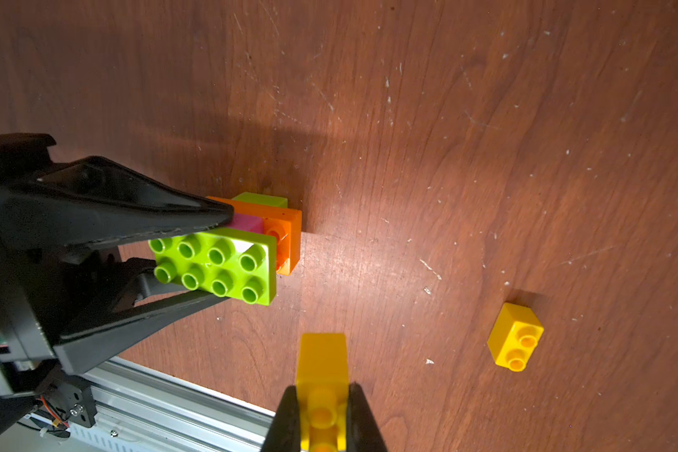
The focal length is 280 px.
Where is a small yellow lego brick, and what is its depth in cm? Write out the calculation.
Pixel: (518, 330)
Opposite edges: (502, 366), (527, 307)
Apparent size = √((527 - 502)² + (366 - 307)²) = 64 px
Physical size ≈ 3.7 cm
Distance = focal length · physical size / apparent size = 280 · 3.7 / 64 = 16.2 cm
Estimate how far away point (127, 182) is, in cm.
15.5
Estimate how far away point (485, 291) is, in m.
0.177
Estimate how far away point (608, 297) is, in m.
0.160
